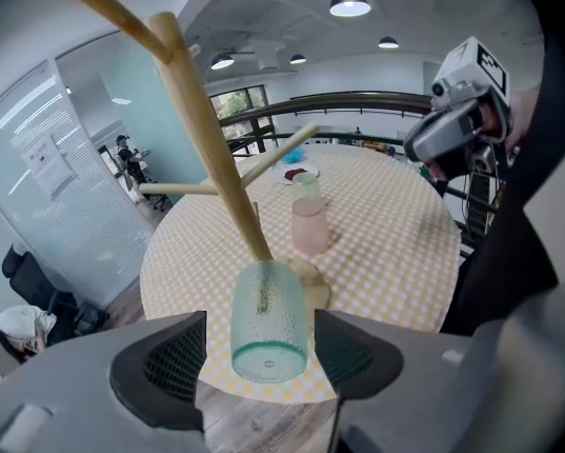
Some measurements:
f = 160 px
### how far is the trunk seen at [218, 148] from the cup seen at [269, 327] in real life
5.3 in

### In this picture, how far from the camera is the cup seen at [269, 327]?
4.4 in

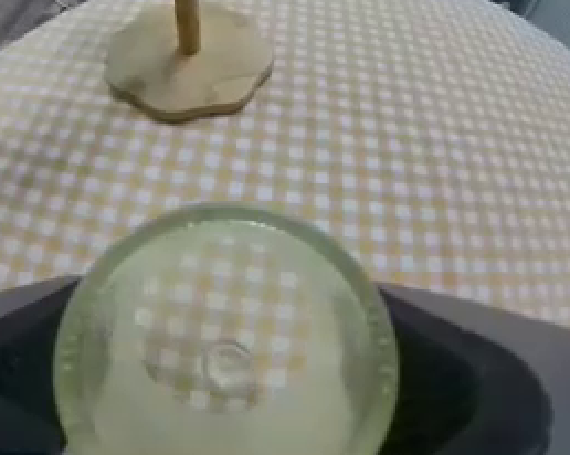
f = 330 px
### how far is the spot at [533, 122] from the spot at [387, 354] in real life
14.6 in

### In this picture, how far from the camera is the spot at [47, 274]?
7.7 in

